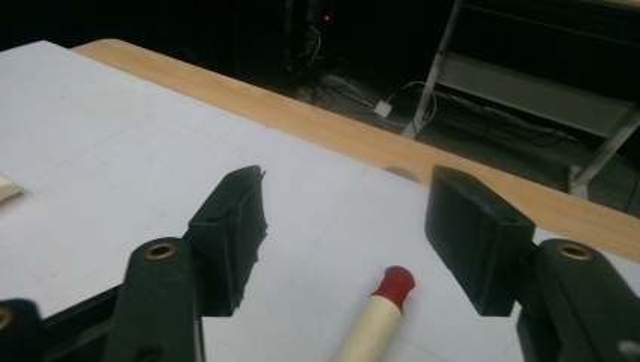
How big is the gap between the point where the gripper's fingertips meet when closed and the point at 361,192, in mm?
191

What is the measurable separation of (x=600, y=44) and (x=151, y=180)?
1.489m

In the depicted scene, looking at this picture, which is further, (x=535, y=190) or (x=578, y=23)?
(x=578, y=23)

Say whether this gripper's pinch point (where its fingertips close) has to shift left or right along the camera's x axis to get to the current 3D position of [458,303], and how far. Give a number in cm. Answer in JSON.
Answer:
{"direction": "right", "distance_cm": 8.8}

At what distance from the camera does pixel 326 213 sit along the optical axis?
27.9cm

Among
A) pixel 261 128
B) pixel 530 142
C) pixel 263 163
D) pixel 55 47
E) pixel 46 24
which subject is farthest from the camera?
pixel 530 142

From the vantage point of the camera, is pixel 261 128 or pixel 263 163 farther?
pixel 261 128

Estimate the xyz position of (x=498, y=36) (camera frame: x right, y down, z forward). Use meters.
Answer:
(0.710, -0.570, 1.289)

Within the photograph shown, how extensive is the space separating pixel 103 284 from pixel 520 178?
0.401 meters

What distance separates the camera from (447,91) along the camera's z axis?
1612 millimetres

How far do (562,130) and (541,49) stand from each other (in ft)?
1.782

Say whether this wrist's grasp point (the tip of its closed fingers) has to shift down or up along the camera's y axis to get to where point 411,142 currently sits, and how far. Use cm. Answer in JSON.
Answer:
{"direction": "up", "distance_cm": 5.3}

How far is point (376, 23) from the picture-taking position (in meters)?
1.625

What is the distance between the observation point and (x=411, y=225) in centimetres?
27.6

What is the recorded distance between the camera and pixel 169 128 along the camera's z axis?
0.350m

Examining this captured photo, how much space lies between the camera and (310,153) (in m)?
0.337

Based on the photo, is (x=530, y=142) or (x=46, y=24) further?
(x=530, y=142)

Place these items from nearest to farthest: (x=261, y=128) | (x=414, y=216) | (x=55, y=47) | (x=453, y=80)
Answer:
(x=414, y=216) < (x=261, y=128) < (x=55, y=47) < (x=453, y=80)

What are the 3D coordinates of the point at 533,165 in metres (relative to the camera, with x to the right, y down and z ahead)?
(0.978, -0.071, 1.488)

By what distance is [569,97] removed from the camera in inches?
49.97

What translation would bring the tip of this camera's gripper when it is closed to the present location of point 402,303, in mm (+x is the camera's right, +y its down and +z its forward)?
(43, 71, 92)

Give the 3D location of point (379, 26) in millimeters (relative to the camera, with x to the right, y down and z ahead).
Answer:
(299, -766, 1621)

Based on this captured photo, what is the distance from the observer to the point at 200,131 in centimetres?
35.0

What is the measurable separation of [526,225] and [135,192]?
0.290m

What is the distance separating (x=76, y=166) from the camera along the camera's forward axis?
0.296 metres

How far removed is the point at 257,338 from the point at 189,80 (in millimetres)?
386

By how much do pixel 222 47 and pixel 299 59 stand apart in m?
0.480
